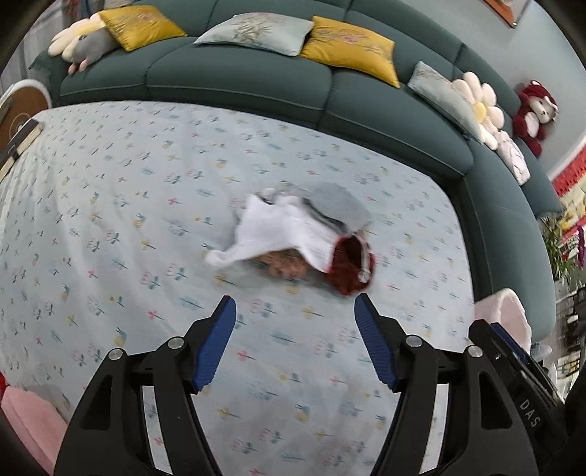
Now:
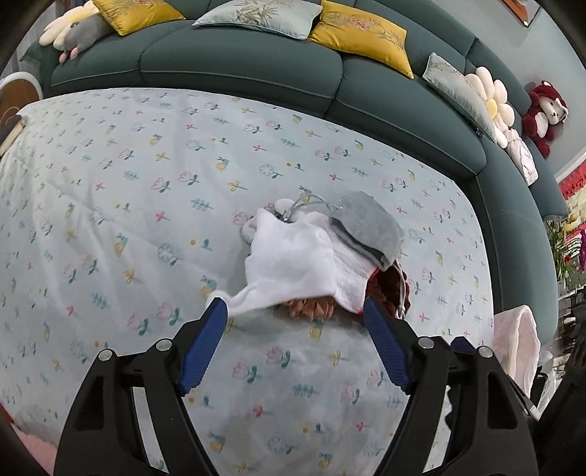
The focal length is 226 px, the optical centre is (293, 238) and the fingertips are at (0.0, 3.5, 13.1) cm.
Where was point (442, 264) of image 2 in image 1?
[412, 244]
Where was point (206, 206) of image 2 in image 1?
[208, 194]
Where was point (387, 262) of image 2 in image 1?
[348, 231]
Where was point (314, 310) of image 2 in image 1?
[289, 269]
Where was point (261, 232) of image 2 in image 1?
[249, 210]
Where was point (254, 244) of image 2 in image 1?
[243, 219]
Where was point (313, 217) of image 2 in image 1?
[289, 199]
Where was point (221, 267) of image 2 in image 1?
[218, 237]
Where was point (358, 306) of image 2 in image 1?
[326, 266]
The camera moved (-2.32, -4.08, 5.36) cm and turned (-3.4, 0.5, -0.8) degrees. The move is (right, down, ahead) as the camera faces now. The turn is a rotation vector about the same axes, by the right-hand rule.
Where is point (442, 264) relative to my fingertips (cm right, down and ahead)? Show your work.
Same point in image 1: (412, 244)
Lens distortion: too large to triangulate
Depth ≈ 24.9 cm
Right of the camera ≈ 19.6 cm
Down from the camera ≈ 3.5 cm
Offset = (right, down, depth) - fingertips = (19.6, 3.5, 24.9) - (0.0, 3.5, 13.1) = (19.6, 0.0, 11.8) cm
Between the fingers? no
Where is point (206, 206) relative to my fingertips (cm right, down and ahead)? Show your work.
Same point in image 1: (208, 194)
Lens distortion: too large to triangulate
Depth ≈ 20.2 cm
Right of the camera ≈ -8.4 cm
Down from the camera ≈ -3.0 cm
Offset = (right, down, depth) - fingertips = (-8.4, -3.0, 20.2) - (0.0, 3.5, 13.1) = (-8.4, -6.5, 7.1) cm
Between the fingers? no
